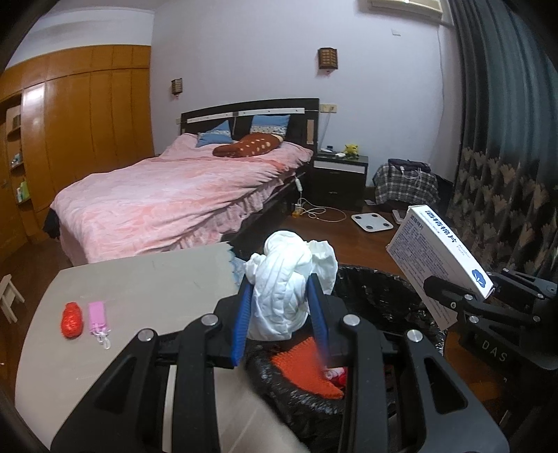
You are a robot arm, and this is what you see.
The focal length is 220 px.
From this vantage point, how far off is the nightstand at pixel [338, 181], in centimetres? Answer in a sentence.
The distance from the camera to the nightstand at pixel [338, 181] is 183.9cm.
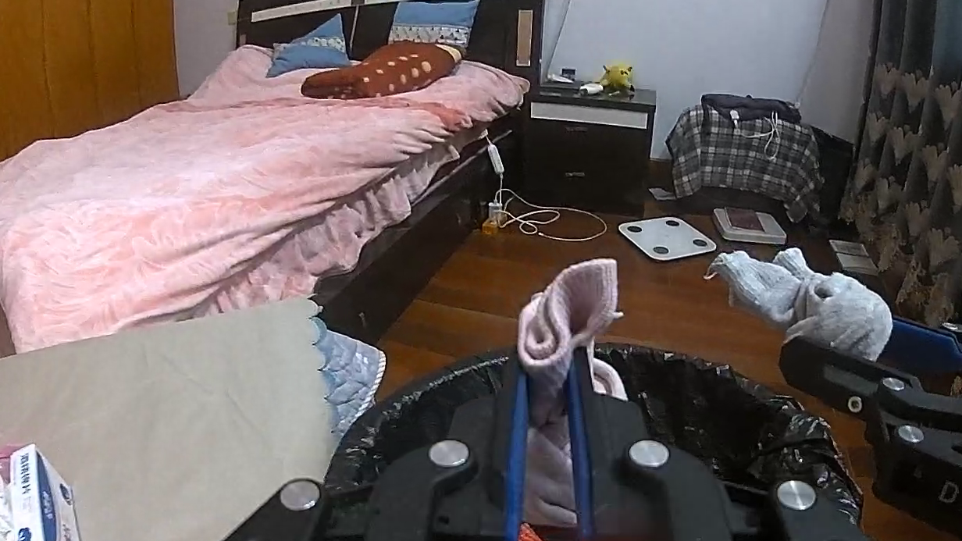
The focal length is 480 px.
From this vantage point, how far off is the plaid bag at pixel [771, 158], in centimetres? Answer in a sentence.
The distance from the camera to the plaid bag at pixel [771, 158] is 180.0cm.
